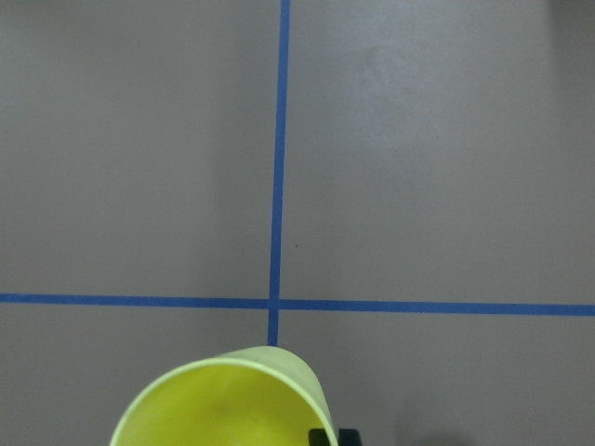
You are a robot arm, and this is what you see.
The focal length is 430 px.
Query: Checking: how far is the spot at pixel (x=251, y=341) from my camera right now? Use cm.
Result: 41.5 centimetres.
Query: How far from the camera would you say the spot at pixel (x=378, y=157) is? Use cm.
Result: 42.4 centimetres.
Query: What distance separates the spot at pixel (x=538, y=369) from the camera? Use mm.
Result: 382 millimetres.
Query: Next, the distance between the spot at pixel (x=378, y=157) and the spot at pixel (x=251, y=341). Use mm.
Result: 219 millimetres.
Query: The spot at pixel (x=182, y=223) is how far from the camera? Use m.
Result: 0.440 metres.
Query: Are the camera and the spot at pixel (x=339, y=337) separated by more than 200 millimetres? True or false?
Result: True.
